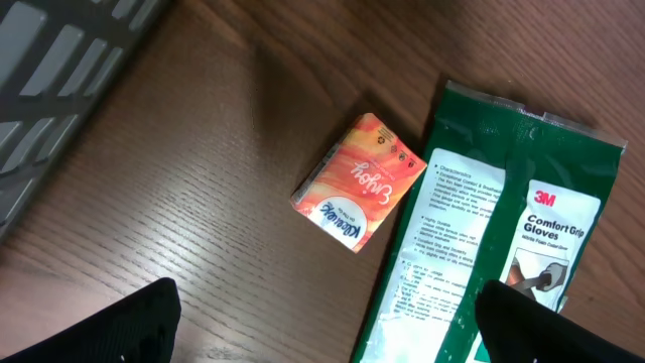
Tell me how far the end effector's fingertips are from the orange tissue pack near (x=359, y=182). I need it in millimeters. The fingertips are 114 mm from the orange tissue pack near (x=359, y=182).
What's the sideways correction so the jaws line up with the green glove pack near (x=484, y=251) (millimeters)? Estimate: 109 mm right.
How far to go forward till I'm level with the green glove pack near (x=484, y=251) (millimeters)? The green glove pack near (x=484, y=251) is 107 mm ahead.
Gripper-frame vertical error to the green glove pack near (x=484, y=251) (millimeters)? The gripper's vertical error to the green glove pack near (x=484, y=251), expressed in its own frame, is 68 mm down.
